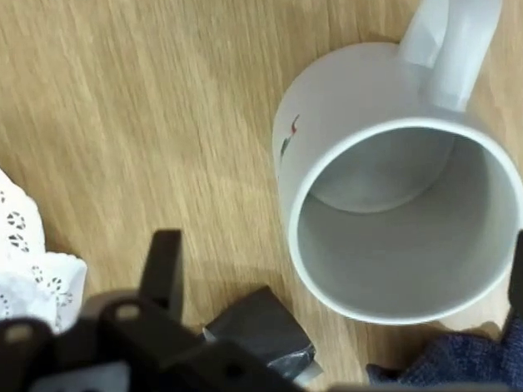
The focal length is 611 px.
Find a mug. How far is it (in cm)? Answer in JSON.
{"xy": [401, 214], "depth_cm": 31.6}
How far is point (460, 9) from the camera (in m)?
0.21
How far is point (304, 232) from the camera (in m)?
0.26
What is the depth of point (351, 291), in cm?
25.5
